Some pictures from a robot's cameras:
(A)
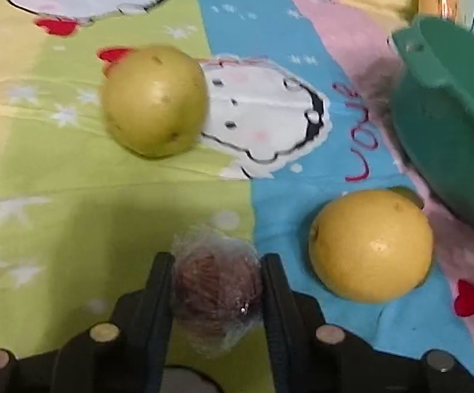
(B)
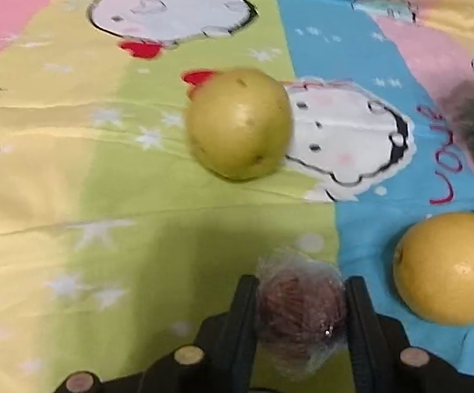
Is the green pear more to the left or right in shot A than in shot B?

Left.

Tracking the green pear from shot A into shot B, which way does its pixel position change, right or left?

Right.

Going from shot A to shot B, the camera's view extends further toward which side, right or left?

Left.

